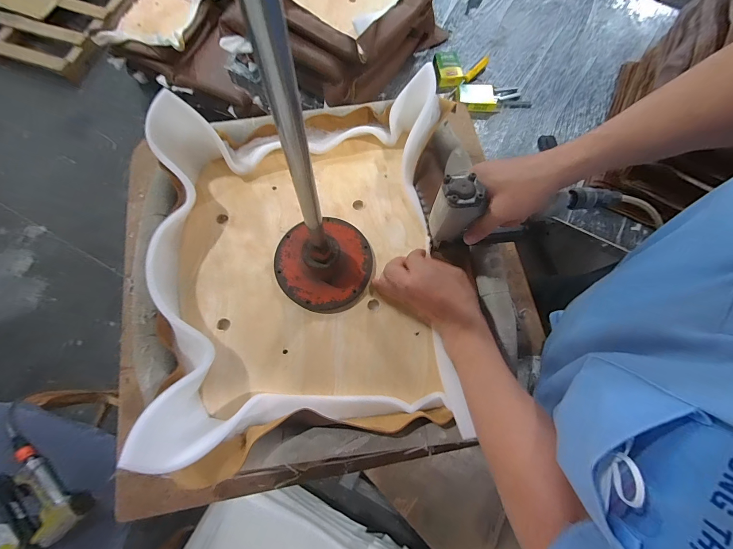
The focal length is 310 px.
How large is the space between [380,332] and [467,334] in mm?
133

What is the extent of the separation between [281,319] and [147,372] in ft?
0.592

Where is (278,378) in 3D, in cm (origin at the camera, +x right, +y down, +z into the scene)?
(-12.3, 14.5, 43.9)

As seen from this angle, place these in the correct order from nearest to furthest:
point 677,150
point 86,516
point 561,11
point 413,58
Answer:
point 677,150 → point 86,516 → point 413,58 → point 561,11

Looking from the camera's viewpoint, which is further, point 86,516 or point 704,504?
point 86,516

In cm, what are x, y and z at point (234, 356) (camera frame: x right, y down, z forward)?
(-18.7, 11.5, 44.4)

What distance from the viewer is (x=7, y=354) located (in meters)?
1.415

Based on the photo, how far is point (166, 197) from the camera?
478mm

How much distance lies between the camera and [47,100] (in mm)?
1736

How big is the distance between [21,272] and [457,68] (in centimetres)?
212.0

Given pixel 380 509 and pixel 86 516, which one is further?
pixel 380 509

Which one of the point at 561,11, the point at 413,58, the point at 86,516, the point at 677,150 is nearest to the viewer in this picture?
the point at 677,150

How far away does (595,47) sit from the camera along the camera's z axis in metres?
1.117

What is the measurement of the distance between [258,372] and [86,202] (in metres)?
1.812

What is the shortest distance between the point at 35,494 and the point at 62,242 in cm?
135.0

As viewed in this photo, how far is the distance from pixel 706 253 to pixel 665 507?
159mm

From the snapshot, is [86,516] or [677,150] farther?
[86,516]

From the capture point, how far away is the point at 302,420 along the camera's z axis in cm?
41.5

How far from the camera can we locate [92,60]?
1.838 metres

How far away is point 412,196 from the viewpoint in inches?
20.64

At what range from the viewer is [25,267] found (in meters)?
1.511

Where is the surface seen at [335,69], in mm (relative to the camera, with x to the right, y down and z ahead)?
(-83, -547, 836)

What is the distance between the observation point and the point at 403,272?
17.05 inches
